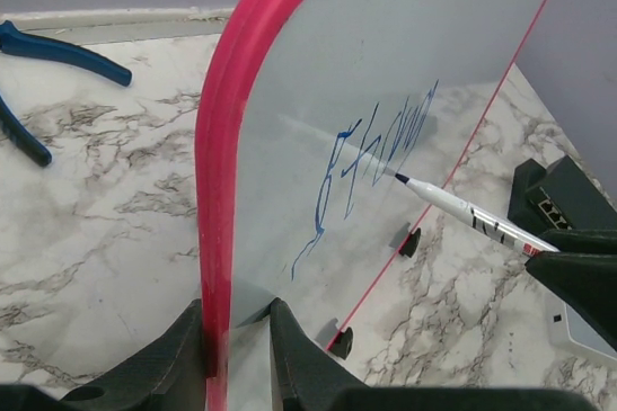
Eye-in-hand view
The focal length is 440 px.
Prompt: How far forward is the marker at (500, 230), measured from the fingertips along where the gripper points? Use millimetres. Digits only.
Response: 57

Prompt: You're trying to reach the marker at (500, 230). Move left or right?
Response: right

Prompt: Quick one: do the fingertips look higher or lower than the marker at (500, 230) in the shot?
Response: lower

